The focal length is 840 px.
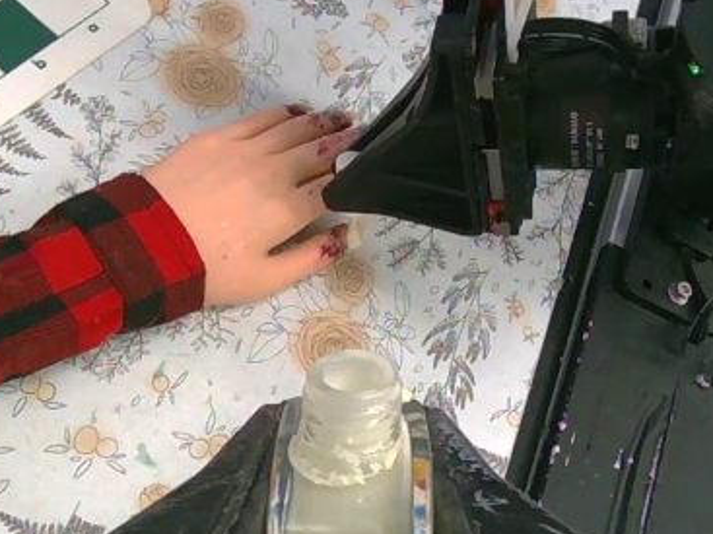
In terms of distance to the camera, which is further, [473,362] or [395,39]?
[395,39]

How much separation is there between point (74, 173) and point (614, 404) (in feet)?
1.03

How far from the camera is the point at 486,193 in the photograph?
0.36 meters

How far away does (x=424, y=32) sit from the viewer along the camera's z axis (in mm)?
538

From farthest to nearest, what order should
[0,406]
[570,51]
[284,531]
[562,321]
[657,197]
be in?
[657,197], [562,321], [0,406], [570,51], [284,531]

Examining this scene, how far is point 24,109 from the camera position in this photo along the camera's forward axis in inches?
17.33

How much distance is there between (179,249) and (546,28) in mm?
182

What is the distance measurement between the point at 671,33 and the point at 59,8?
32.5 centimetres

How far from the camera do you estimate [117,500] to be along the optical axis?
14.66 inches

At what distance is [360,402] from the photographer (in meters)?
0.10

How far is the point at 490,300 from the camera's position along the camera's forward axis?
18.47 inches

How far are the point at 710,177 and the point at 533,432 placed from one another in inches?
7.27

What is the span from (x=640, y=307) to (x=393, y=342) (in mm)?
156

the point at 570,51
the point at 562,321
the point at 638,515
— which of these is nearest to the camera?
the point at 570,51

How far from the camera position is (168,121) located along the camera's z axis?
1.511 ft

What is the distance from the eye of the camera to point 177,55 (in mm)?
480

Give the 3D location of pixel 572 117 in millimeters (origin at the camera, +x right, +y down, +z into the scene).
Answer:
(85, -58, 330)

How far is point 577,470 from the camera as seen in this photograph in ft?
1.44

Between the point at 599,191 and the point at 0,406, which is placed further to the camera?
the point at 599,191

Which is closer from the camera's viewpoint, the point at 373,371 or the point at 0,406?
the point at 373,371

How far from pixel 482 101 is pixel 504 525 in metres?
0.26

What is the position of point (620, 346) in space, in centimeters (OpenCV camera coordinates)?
(15.2, 4.6, 47.5)

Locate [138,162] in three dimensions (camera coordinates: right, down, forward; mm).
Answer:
(-114, -55, 446)
